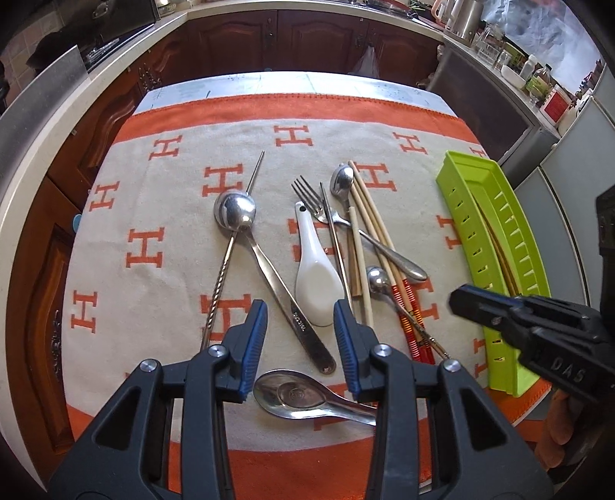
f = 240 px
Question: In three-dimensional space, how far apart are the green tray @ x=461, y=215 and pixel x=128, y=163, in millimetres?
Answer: 439 millimetres or so.

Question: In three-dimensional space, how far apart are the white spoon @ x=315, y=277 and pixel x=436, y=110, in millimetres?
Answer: 448 millimetres or so.

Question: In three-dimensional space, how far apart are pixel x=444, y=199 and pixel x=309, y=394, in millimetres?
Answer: 273 millimetres or so.

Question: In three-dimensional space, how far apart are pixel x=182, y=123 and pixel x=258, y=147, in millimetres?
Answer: 139 millimetres or so.

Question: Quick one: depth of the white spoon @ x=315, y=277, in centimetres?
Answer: I'd estimate 19.1 centimetres.

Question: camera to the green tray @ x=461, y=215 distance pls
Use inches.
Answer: Its depth is about 9.2 inches.

